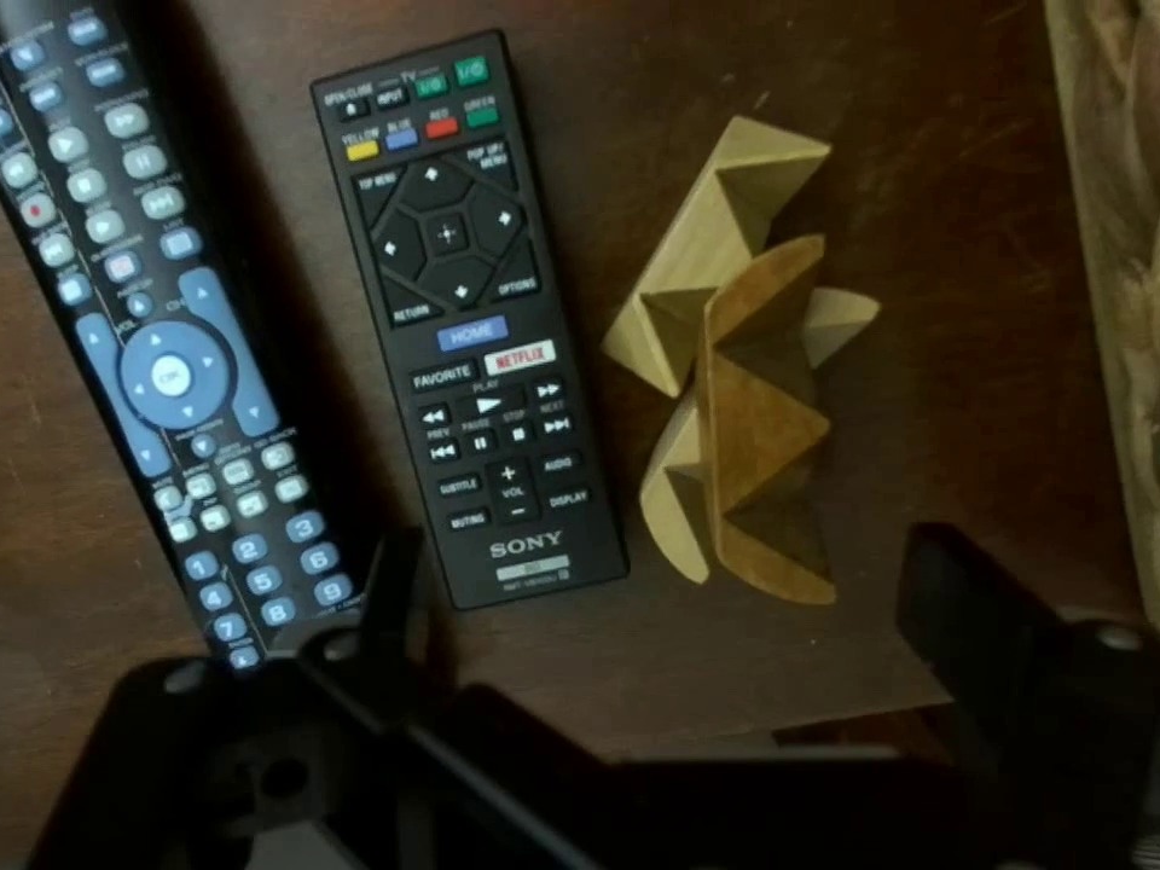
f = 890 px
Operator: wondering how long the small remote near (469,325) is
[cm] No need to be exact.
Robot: around 13 centimetres
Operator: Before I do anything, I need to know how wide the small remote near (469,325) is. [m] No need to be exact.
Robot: About 0.04 metres across.
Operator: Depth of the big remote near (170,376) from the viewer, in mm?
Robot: I'd estimate 203 millimetres.
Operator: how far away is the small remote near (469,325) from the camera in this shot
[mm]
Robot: About 204 millimetres from the camera.
